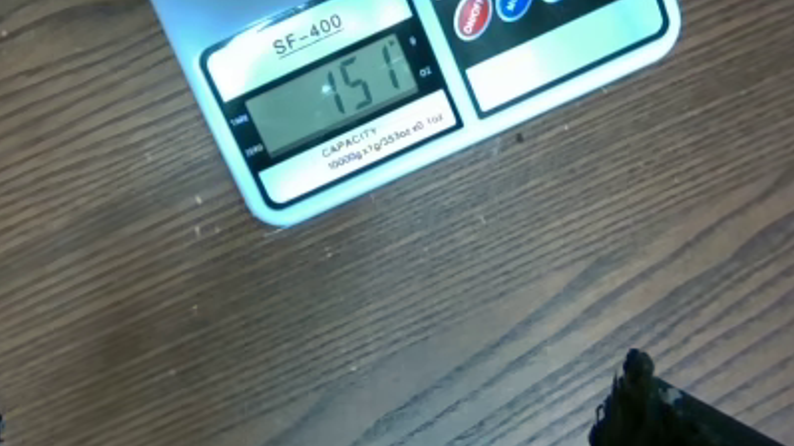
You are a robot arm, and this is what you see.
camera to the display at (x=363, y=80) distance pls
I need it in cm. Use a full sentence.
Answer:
The range from the camera to the display at (x=363, y=80) is 20.5 cm.
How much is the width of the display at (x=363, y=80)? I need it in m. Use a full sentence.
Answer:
The real-world width of the display at (x=363, y=80) is close to 0.019 m.
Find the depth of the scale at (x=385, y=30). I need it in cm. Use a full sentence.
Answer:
From the lens, the scale at (x=385, y=30) is about 20.3 cm away.
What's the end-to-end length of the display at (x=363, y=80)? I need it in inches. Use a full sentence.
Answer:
Tip to tip, the display at (x=363, y=80) measures about 2.0 in.
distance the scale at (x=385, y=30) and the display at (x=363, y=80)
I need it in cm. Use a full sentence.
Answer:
The actual distance between the scale at (x=385, y=30) and the display at (x=363, y=80) is close to 1.7 cm.
